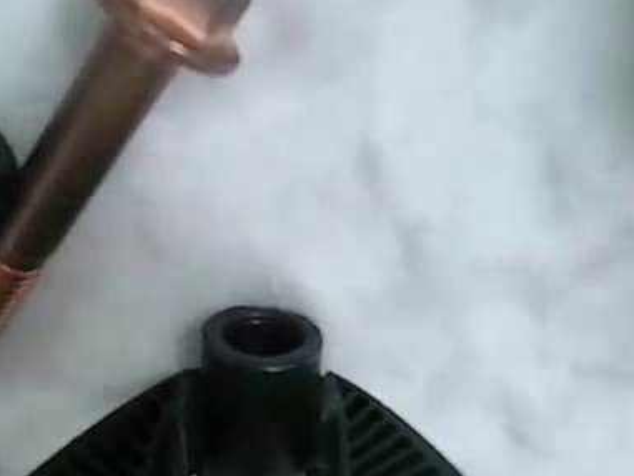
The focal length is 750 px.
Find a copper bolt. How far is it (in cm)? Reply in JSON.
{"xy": [95, 140], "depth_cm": 10.2}
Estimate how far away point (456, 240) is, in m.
0.117
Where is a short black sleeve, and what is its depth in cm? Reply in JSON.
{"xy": [257, 423], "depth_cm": 11.7}
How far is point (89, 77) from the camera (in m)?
0.098
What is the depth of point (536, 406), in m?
0.131
